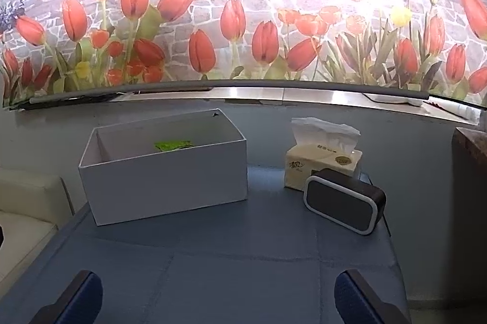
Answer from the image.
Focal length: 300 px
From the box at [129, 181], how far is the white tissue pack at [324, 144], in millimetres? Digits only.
358
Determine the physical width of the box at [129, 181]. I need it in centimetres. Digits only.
28.3
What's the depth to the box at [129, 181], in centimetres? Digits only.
48.4
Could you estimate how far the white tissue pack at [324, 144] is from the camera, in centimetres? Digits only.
53.3
